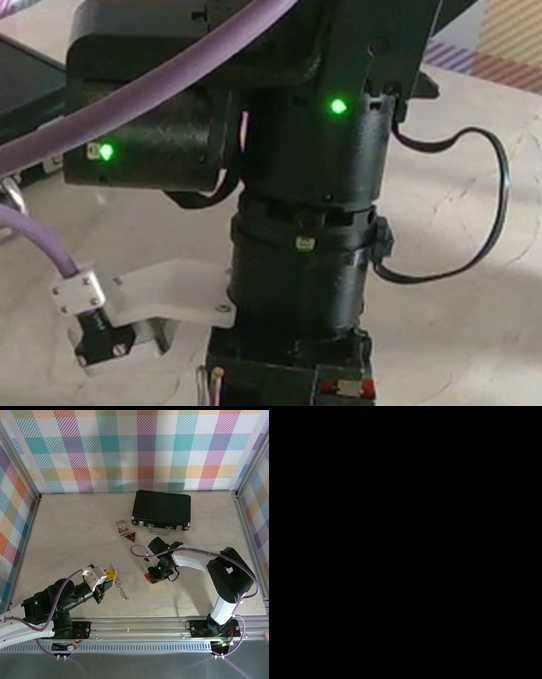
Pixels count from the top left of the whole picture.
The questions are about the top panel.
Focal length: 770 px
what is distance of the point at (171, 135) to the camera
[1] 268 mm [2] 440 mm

1

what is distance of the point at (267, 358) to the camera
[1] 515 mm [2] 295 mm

2

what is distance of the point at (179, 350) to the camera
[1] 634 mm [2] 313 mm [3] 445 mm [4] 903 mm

3

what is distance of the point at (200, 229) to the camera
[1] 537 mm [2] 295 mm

1

